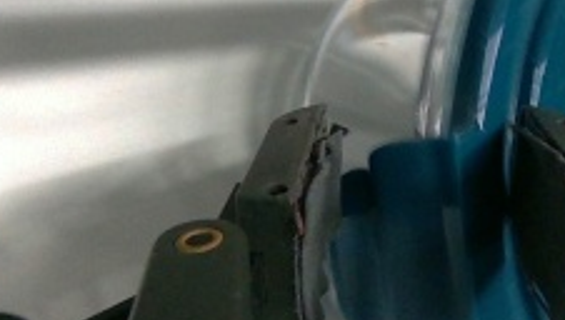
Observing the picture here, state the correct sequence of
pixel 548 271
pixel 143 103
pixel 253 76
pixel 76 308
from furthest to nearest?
pixel 253 76 → pixel 143 103 → pixel 76 308 → pixel 548 271

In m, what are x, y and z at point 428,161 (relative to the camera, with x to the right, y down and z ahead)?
(0.025, 0.000, 0.090)

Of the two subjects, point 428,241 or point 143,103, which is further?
point 143,103

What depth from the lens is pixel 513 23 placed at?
9.2 cm

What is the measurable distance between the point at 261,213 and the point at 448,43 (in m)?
0.045

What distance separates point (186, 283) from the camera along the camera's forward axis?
6.5 cm

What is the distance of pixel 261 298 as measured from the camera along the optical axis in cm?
8.0

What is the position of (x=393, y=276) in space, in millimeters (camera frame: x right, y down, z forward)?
(21, 22, 101)

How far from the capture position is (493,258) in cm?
9.5

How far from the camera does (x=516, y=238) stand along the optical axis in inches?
3.75

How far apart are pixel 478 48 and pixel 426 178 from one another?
24 millimetres

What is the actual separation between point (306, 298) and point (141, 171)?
3.11 inches

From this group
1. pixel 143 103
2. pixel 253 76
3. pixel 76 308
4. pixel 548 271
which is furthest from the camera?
pixel 253 76

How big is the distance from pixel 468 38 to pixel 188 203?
0.088 metres

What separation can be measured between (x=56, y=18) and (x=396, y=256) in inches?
4.54

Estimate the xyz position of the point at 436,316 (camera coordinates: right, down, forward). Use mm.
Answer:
(28, 29, 97)

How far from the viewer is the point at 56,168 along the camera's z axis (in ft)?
0.452

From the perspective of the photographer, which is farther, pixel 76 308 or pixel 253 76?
pixel 253 76

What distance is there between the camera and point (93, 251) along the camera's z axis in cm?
13.2

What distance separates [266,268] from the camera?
7.9 cm

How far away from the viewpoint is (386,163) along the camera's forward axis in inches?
3.78
